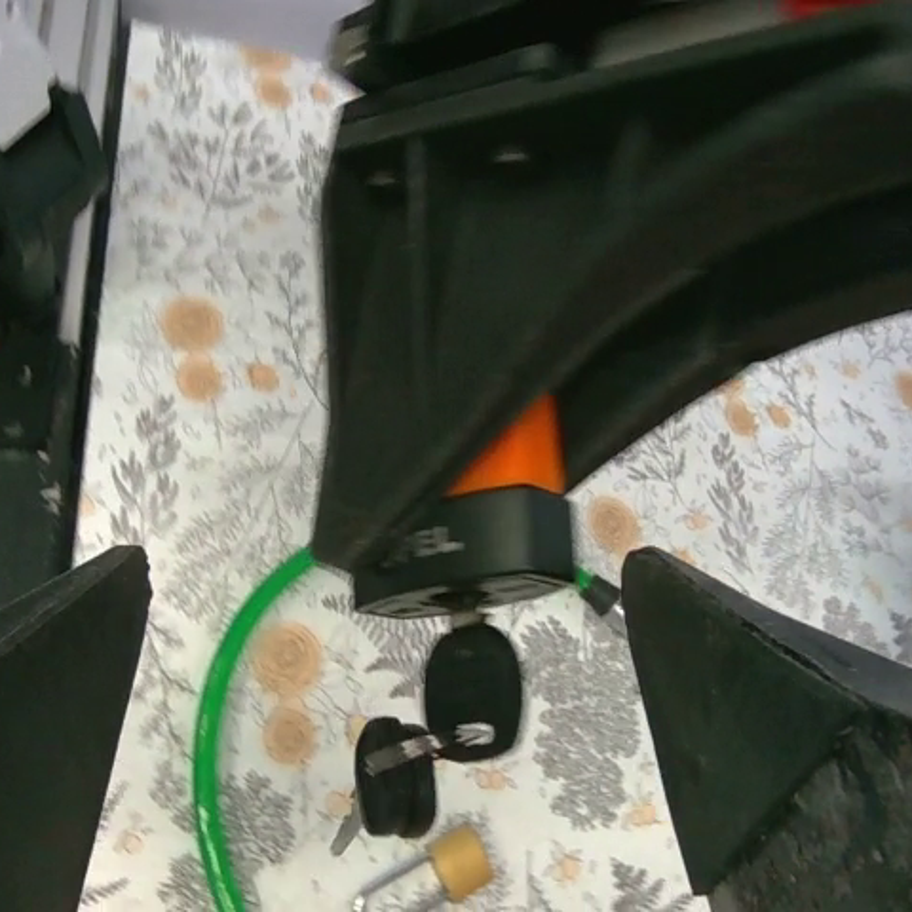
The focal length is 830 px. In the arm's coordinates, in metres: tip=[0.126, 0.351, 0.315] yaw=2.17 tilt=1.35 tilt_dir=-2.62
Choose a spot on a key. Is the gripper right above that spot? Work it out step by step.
Key: pixel (474, 665)
Going straight down, the gripper lands at: (383, 568)
Gap right in the image ~ 0.017 m
Gap up in the image ~ -0.016 m
Image right, in the arm's axes = (cos(yaw), sin(yaw)) = (cos(2.17), sin(2.17)) = (-0.564, 0.826)
Image up, in the arm's axes = (-sin(yaw), cos(yaw)) = (-0.826, -0.564)
Move = gap right * image right + gap up * image up = 0.017 * (-0.564, 0.826) + (-0.016) * (-0.826, -0.564) = (0.004, 0.023) m
Target = tip + move = (0.126, 0.351) + (0.004, 0.023) = (0.130, 0.374) m
Distance to move = sqrt(0.004**2 + 0.023**2) = 0.023 m
Lined up (within 0.02 m)? 0.023 >= 0.02, so no
